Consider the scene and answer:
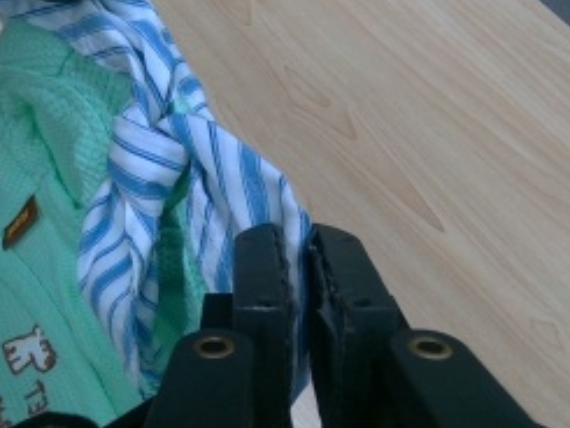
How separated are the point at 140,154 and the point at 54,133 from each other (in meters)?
0.058

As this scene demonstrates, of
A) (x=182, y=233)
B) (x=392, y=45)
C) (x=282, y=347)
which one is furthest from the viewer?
(x=392, y=45)

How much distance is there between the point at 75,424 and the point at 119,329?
0.124 feet

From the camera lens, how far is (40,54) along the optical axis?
127 mm

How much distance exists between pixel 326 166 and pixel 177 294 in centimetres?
18.5

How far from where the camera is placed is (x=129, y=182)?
0.321 feet

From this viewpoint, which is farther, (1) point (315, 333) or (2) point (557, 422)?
(2) point (557, 422)

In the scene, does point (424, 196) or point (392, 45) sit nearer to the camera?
point (424, 196)

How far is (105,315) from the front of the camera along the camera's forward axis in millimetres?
97

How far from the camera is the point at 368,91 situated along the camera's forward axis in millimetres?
308

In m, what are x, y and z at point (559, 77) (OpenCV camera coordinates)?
(0.174, -0.086, 0.337)

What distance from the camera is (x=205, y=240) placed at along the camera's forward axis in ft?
0.321

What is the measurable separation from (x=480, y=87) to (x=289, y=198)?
0.273 m

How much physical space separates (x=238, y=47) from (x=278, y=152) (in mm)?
75

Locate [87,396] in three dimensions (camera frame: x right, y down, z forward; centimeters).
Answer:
(-8.5, 7.8, 20.7)

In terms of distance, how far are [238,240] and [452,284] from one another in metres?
0.203

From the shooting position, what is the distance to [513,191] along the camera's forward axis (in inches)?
11.62

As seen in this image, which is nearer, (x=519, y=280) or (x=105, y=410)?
(x=105, y=410)

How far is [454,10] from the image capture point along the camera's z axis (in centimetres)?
34.9

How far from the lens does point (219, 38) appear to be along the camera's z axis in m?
0.307

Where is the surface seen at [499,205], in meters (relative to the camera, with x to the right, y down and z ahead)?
(0.118, -0.004, 0.290)

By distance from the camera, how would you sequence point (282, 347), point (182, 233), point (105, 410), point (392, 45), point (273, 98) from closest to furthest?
point (282, 347) → point (182, 233) → point (105, 410) → point (273, 98) → point (392, 45)

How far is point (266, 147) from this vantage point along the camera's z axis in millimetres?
280
